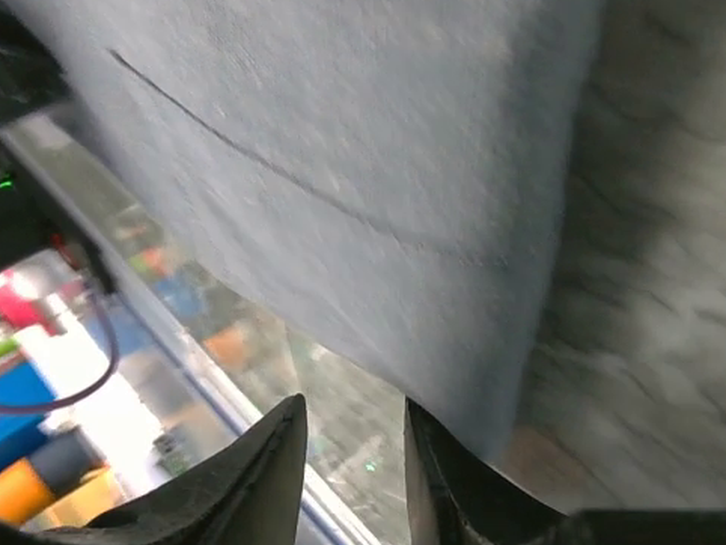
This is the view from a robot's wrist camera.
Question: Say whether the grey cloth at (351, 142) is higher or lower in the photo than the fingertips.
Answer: higher

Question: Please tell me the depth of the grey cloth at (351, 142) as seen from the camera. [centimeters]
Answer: 11

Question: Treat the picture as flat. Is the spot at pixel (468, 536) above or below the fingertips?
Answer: below

